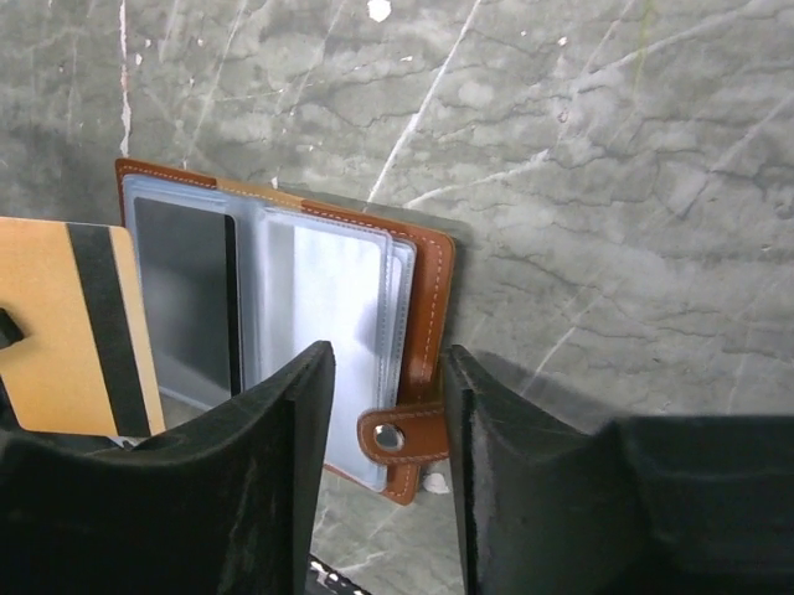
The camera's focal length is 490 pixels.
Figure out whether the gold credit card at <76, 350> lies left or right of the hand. Left
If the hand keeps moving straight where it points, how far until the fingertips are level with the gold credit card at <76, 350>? 7 mm
